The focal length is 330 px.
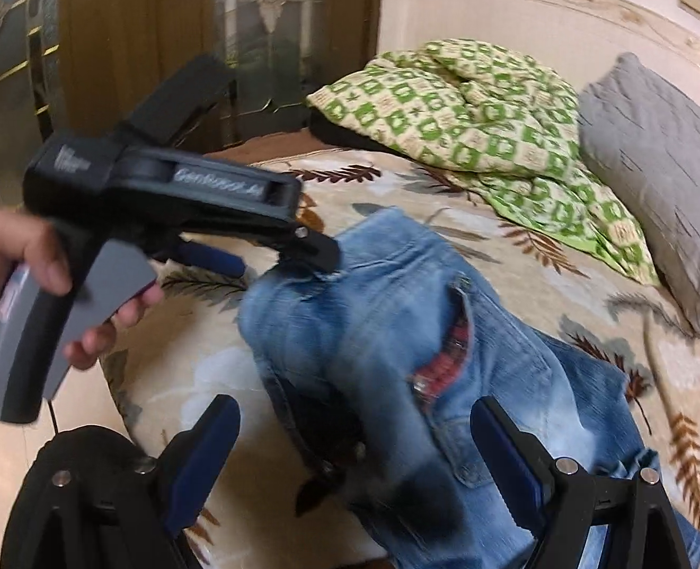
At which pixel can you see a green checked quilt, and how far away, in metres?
(479, 112), 0.463 metres

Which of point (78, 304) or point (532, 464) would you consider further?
point (78, 304)

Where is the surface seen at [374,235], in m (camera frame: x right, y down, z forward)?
(0.018, -0.036, 0.240)

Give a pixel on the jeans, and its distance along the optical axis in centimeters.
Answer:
(399, 357), 15.9 centimeters

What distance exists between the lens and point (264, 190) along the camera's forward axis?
0.372ft

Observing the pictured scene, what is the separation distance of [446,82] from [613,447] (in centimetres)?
63.4

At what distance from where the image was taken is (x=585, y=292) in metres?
0.32

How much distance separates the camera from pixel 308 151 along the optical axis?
1.749ft

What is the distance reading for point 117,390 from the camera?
0.20 m

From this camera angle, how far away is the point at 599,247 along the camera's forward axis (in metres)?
0.39

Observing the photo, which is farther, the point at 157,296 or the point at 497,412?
the point at 157,296

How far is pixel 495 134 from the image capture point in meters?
0.42

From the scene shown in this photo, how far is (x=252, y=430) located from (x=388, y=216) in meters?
0.19

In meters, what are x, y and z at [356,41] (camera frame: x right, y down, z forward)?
(0.022, -0.840, 0.895)

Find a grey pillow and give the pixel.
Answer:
(674,187)

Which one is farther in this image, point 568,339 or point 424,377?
point 568,339

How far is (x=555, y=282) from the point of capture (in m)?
0.33

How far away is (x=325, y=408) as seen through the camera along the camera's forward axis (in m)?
0.16

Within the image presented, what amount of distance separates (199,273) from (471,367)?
0.802 ft

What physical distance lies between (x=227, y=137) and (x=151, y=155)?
0.91m
